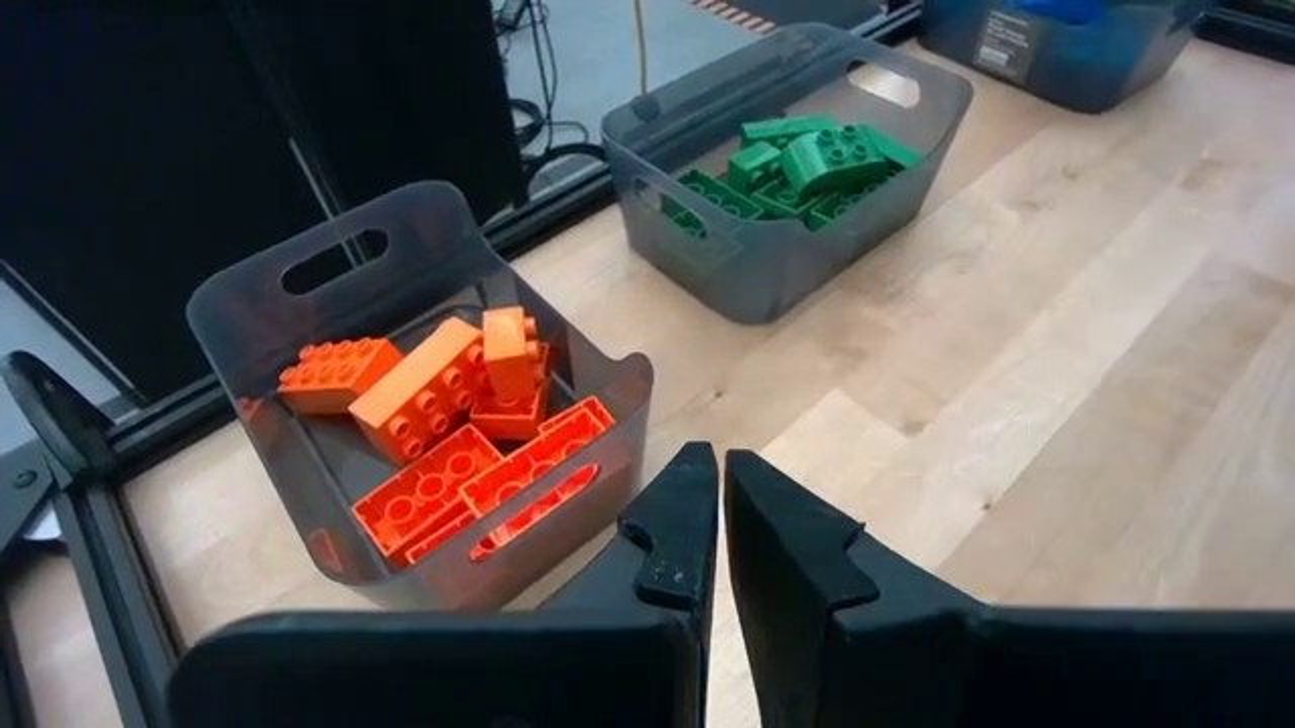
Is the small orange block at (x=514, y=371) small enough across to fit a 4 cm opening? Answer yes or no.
Yes.
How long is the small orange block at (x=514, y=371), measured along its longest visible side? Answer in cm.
4.3 cm.
